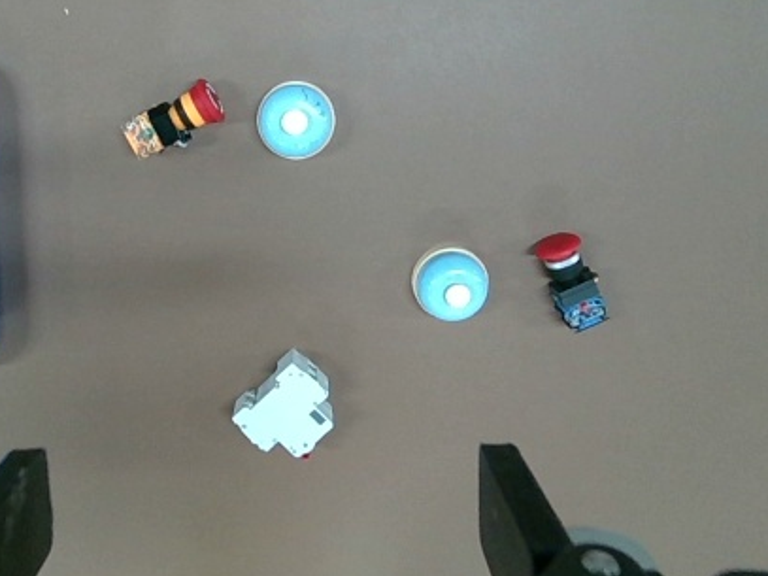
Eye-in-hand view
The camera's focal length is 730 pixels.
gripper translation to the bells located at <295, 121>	0.2 centimeters right / 6.8 centimeters up / 41.8 centimeters forward
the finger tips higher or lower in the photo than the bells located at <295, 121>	lower
